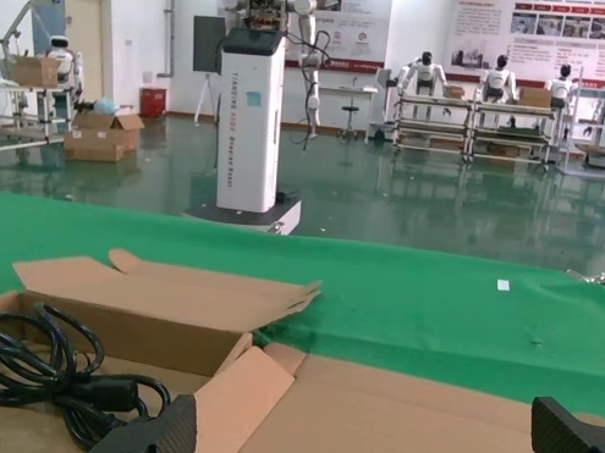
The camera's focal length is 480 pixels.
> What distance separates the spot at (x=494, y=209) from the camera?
~3.95 m.
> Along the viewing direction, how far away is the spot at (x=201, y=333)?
~0.45 m.
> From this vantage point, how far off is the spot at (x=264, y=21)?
~2.52 m.
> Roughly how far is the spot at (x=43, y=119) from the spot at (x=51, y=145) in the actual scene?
~0.29 m.
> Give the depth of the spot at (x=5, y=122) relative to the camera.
~5.00 m.
